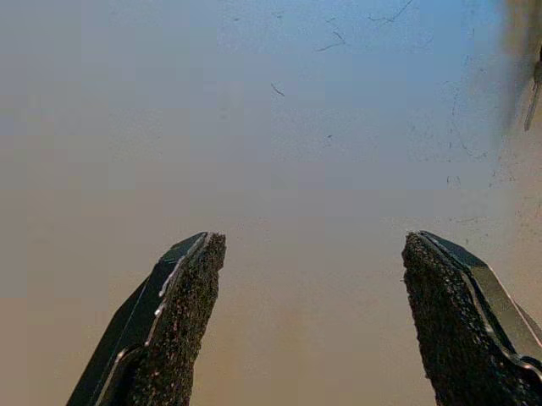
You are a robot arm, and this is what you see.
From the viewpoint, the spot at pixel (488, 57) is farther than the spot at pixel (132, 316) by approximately 16 centimeters.
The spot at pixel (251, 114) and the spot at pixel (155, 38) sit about 8 centimeters from each other.
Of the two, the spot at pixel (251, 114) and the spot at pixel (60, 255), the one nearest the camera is the spot at pixel (251, 114).
